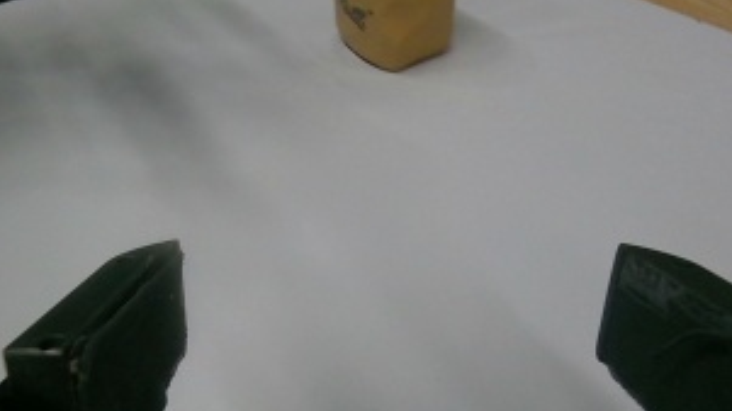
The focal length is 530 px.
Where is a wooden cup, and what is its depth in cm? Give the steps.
Position in the image: (397, 13)
Opposite edges: (336, 14), (453, 14)
Apparent size = 453 - 336 = 117 px
Actual size ≈ 7.7 cm
Depth = focal length · actual size / apparent size = 530 · 7.7 / 117 = 34.9 cm
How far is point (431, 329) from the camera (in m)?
0.222
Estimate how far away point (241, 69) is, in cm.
36.8
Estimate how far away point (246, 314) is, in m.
0.235
